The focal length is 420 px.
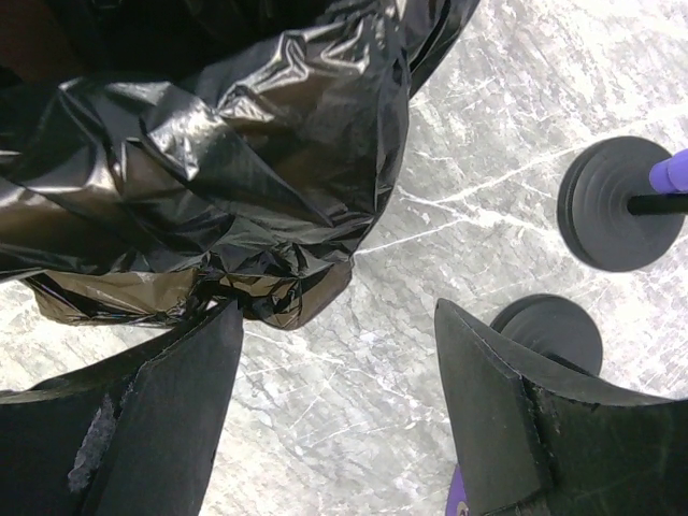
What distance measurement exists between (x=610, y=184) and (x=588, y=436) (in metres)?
0.355

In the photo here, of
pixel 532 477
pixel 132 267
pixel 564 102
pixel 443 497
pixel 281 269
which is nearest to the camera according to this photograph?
pixel 532 477

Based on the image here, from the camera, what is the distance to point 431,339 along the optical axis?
35.3 centimetres

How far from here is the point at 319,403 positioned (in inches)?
13.53

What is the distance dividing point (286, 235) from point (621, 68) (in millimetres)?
381

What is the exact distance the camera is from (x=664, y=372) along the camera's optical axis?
0.396 meters

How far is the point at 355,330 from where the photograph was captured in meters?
0.341

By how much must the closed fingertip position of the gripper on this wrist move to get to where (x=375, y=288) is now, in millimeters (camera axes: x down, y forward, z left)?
(8, 191, -24)

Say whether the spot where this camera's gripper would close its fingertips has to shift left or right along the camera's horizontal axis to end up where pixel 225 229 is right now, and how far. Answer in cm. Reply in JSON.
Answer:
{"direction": "left", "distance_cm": 2.3}

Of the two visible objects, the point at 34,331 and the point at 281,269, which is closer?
the point at 281,269

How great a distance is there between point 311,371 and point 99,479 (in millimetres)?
277

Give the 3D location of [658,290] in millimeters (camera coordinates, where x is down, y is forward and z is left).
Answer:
(32, 384, -281)

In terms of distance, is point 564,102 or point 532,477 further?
point 564,102

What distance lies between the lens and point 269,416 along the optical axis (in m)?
0.338

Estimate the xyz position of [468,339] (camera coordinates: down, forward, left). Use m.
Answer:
(0.021, 0.105, -0.029)

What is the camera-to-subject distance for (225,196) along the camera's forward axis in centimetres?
8.1

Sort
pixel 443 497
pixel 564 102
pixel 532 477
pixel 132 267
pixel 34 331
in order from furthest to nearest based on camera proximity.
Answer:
pixel 443 497
pixel 564 102
pixel 34 331
pixel 132 267
pixel 532 477

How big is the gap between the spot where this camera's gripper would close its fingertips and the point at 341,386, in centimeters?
21.5

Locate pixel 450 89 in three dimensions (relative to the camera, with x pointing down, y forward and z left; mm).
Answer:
(-131, 332, -78)

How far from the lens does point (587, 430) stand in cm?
5.2

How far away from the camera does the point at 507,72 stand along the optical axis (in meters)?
0.337

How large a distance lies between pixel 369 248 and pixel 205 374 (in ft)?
0.763

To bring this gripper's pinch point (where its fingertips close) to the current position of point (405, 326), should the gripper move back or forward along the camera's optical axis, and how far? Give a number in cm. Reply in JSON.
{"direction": "forward", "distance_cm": 19.9}

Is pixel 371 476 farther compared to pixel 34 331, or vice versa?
pixel 371 476

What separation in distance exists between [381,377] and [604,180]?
0.806ft

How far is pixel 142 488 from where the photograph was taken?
0.264ft

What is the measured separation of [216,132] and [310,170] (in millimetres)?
20
